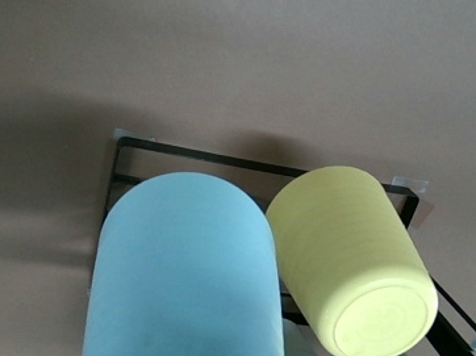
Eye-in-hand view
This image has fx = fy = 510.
Pushing the yellow cup from its right side in the image, would it travel toward the middle or the edge of the photo?
[1] the edge [2] the middle
[2] the middle
Would taping a card over the left half of the image leave the yellow cup mostly uncovered?
[1] yes [2] no
[1] yes
